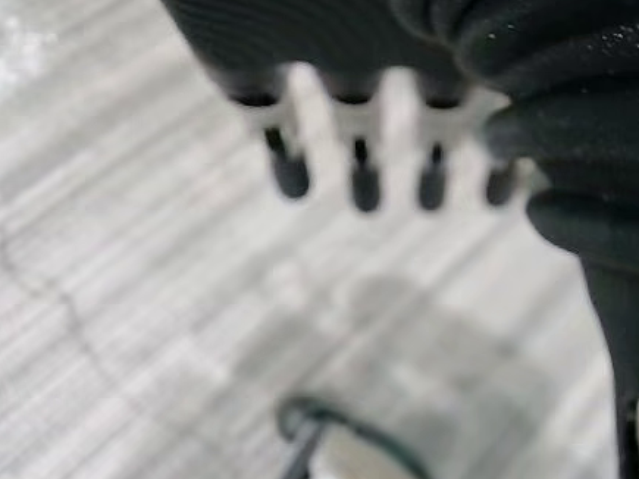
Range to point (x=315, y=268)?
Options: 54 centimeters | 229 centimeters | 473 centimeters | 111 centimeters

54 centimeters

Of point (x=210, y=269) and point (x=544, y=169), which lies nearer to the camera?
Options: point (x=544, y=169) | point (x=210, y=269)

point (x=544, y=169)

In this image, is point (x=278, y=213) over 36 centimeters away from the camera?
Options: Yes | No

Yes

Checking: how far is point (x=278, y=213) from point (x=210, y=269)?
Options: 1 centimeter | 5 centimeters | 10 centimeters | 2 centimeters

10 centimeters

